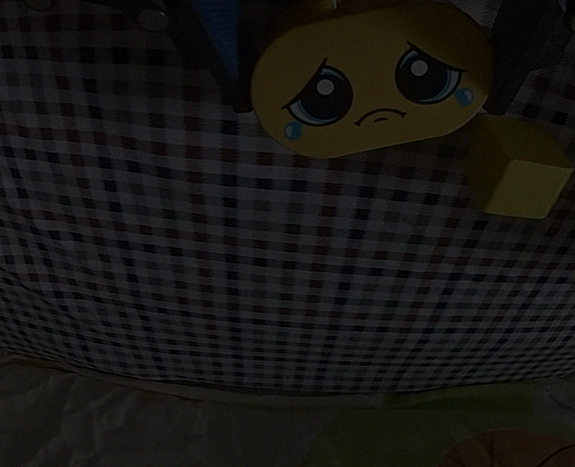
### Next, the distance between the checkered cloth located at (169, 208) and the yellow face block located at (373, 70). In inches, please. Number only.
4.5

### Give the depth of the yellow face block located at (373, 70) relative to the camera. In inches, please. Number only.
3.7

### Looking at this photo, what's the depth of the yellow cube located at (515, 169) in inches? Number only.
4.7

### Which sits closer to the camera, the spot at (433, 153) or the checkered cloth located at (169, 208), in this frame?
spot at (433, 153)

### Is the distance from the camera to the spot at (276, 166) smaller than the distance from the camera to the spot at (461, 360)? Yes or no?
yes

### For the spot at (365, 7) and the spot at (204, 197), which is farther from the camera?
spot at (204, 197)

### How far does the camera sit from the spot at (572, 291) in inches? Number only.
8.2

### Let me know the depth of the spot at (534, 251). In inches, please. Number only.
7.3

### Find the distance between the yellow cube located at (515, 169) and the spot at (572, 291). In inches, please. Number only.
5.6

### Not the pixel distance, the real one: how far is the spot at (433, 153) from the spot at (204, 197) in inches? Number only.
3.7

